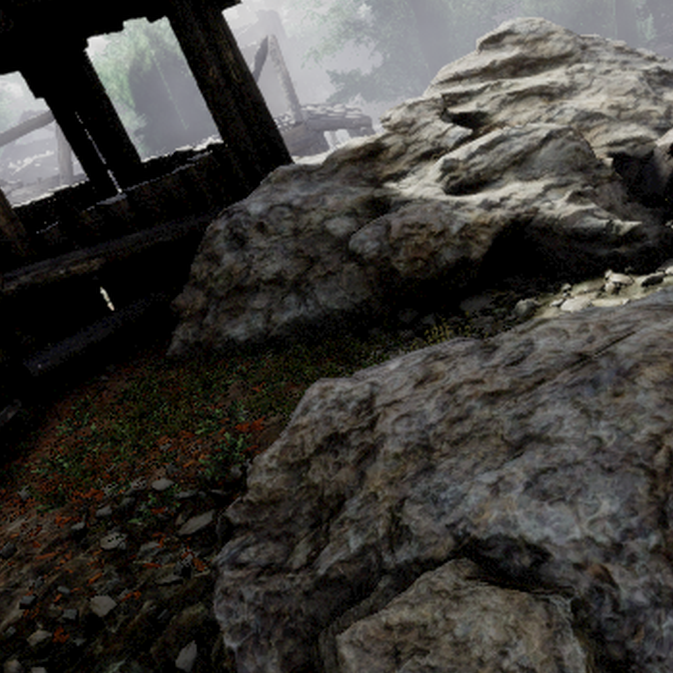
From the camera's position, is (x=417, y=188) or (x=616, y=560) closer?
(x=616, y=560)

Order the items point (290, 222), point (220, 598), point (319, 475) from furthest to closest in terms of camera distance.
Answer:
point (290, 222)
point (319, 475)
point (220, 598)

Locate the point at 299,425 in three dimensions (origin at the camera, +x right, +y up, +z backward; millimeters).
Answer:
(-122, -327, -2227)

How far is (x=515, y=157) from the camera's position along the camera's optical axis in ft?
15.3

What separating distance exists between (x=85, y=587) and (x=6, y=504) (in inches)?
52.0

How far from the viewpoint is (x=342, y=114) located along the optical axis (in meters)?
26.5

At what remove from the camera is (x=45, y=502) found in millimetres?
3771

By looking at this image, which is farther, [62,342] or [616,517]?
[62,342]

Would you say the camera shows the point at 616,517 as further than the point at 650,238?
No

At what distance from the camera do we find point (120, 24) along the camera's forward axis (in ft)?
26.7

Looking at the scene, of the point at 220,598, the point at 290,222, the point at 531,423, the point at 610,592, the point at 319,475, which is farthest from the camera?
the point at 290,222

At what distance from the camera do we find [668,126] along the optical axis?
4.78 meters

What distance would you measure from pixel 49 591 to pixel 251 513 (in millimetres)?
1513

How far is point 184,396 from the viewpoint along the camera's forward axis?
14.0 feet

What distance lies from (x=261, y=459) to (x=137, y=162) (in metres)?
8.12

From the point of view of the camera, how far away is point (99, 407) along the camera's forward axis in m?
4.80

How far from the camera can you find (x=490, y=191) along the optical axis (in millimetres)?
4567

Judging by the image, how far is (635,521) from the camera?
4.26 feet

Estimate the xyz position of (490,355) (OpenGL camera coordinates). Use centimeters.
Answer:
(53, -7, -206)

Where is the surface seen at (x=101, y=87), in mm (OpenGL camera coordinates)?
(-3048, 3237, -8964)

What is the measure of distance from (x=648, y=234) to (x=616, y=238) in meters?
0.21

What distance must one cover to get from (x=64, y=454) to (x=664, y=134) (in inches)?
196

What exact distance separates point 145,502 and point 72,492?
29.3 inches
